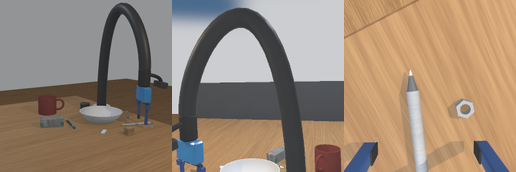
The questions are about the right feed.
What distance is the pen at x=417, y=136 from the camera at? 14.8 cm
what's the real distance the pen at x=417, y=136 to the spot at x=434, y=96 3.3 cm
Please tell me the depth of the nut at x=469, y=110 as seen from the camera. 15.2 cm
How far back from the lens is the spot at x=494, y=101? 15.5 cm
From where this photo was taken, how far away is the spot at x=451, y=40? 14.7 cm
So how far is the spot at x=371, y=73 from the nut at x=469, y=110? 8.1 cm
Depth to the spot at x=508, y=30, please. 14.7 cm
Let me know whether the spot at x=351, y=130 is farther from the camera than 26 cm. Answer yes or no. no
